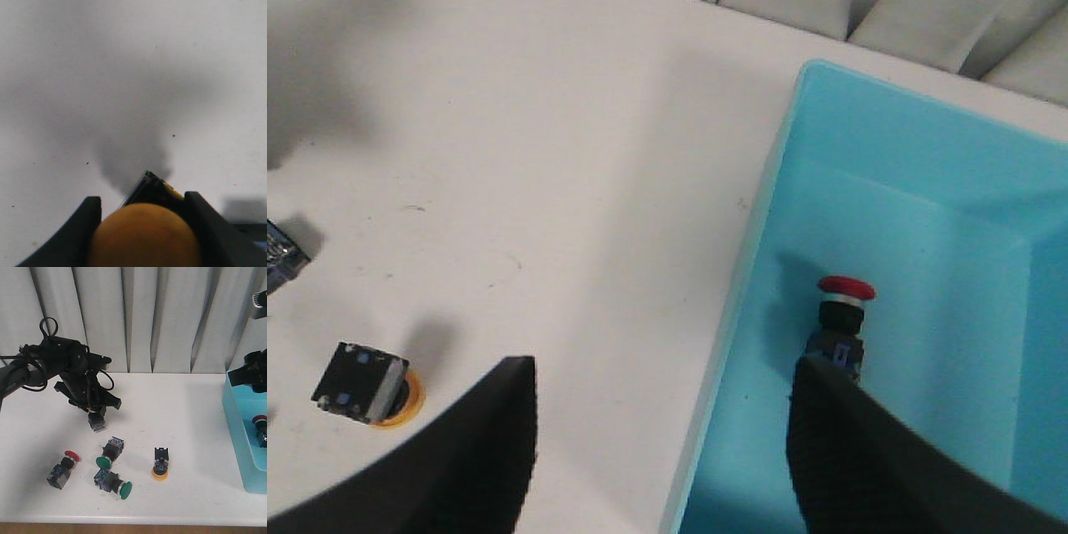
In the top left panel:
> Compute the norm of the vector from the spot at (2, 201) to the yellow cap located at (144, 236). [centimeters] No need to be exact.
13
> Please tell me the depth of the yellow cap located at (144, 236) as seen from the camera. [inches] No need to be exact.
3
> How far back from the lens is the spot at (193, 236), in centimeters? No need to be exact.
9
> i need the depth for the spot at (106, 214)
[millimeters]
181
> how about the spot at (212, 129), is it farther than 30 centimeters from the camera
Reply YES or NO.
NO.
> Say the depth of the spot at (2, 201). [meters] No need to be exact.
0.18
